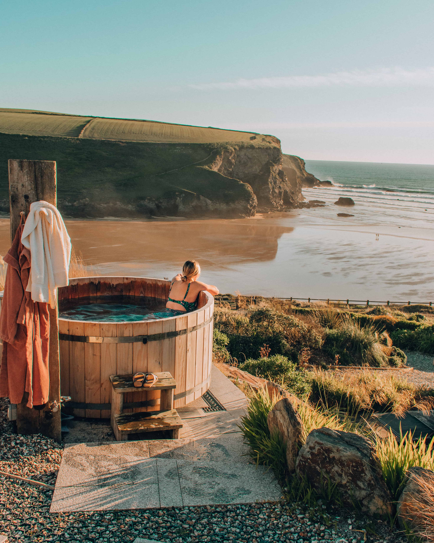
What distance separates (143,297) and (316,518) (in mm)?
5416

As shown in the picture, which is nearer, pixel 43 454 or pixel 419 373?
pixel 43 454

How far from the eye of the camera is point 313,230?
42.2 m

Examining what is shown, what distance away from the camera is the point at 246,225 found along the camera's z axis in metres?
48.6

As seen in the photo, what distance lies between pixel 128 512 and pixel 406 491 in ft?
7.05

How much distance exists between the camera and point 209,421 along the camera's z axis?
5.06m

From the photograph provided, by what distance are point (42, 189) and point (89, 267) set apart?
61.4 feet

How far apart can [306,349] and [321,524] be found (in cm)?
774

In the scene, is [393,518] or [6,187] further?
[6,187]

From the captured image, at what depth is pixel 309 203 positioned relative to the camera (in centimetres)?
7194

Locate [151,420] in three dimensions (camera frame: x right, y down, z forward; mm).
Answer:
(-710, 1614, 4555)

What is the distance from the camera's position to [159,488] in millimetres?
3537

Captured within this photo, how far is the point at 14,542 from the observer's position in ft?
9.54

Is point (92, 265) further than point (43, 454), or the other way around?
point (92, 265)

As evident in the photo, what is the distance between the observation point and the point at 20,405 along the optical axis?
4.27 metres

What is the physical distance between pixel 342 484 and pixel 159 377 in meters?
2.28

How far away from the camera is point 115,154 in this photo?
70.1 meters

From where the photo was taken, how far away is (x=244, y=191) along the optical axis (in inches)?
2360

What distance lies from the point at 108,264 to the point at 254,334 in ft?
48.9

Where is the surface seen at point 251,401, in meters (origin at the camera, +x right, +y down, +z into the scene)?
(0.39, 1.47, 4.76)

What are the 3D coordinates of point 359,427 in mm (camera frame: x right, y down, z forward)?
(1982, 2174, 5871)

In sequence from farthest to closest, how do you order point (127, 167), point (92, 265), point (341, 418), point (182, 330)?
1. point (127, 167)
2. point (92, 265)
3. point (341, 418)
4. point (182, 330)

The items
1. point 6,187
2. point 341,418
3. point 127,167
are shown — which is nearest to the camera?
point 341,418
